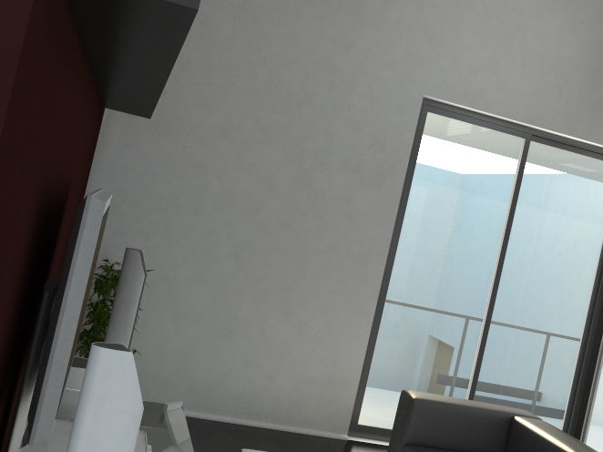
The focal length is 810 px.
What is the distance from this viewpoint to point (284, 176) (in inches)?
235

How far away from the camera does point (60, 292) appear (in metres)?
2.66

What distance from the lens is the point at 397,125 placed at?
6.13 meters

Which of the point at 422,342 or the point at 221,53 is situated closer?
the point at 221,53

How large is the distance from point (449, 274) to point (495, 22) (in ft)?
6.67

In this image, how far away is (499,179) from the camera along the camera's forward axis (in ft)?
21.1

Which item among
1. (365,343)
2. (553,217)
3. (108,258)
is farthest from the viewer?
(553,217)

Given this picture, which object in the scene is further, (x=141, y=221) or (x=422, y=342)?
(x=422, y=342)

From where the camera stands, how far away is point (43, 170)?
8.09 ft

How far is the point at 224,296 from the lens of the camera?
5.93 m

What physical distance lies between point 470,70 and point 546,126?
0.79m

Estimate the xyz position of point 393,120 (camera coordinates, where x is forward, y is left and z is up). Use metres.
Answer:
(6.12, -0.70, 0.80)

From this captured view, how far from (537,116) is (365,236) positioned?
5.66ft

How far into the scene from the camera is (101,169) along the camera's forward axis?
5697 mm

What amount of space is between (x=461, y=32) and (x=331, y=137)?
52.7 inches

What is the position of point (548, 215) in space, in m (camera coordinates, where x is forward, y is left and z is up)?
(6.58, -2.05, 0.09)

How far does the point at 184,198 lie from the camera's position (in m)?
5.83

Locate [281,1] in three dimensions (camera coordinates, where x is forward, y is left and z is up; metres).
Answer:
(5.89, 0.14, 1.64)

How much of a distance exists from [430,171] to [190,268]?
6.56 feet

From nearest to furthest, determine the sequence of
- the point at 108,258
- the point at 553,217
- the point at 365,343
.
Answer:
the point at 108,258, the point at 365,343, the point at 553,217

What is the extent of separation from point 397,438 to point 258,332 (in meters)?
1.48

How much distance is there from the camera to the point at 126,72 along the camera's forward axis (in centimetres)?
325
